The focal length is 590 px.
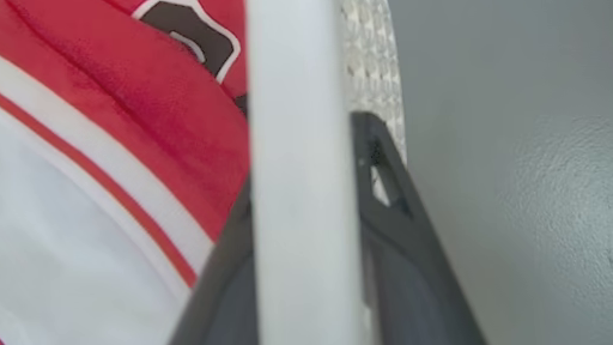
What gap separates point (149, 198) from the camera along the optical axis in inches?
6.37

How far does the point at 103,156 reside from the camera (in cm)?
16.2

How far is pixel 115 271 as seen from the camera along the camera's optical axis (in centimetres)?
16.5

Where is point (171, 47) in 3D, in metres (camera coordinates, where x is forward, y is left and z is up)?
(0.174, 0.040, 0.038)

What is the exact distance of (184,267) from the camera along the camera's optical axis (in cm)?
16.0

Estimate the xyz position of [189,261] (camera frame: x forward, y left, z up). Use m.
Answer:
(0.161, 0.031, -0.023)

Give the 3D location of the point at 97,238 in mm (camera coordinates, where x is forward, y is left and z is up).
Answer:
(165, 57, -18)

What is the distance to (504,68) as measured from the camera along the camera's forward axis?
0.22m

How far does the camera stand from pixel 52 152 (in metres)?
0.16

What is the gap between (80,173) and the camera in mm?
161

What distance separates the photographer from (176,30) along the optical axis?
176 millimetres

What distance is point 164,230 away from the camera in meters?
0.16

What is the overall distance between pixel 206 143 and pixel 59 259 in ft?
0.17
